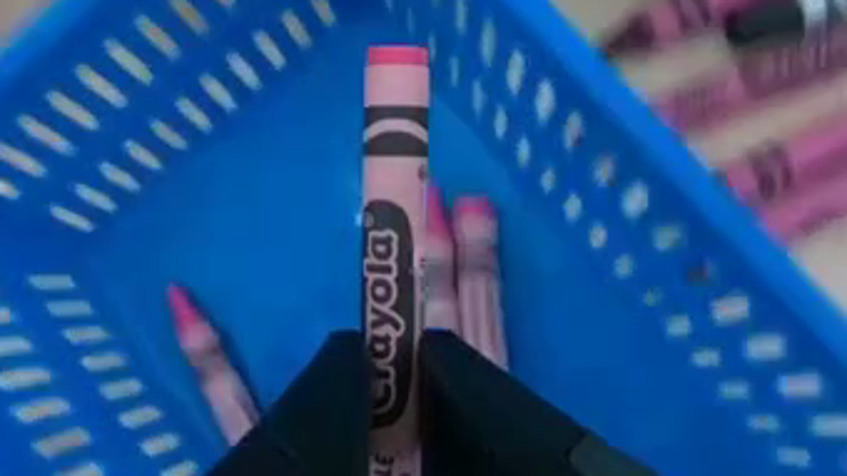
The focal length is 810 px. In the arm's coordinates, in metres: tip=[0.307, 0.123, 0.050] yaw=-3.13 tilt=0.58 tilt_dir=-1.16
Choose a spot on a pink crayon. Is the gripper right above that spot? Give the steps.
Pink crayon: at (389, 242)
Spot straight below the gripper: (450, 360)
Gap right in the image ≈ -0.001 m
Gap up in the image ≈ 0.015 m
Image right, in the arm's axes = (cos(yaw), sin(yaw)) = (cos(-3.13), sin(-3.13)) = (-1.000, -0.012)
Image up, in the arm's axes = (-sin(yaw), cos(yaw)) = (0.012, -1.000)
Move = gap right * image right + gap up * image up = -0.001 * (-1.000, -0.012) + 0.015 * (0.012, -1.000) = (0.001, -0.015) m
Goal = tip + move = (0.307, 0.123) + (0.001, -0.015) = (0.308, 0.108) m
Distance to move = sqrt(0.001^2 + (-0.015)^2) = 0.015 m
Lined up (within 0.02 m)? 0.015 < 0.02, so yes
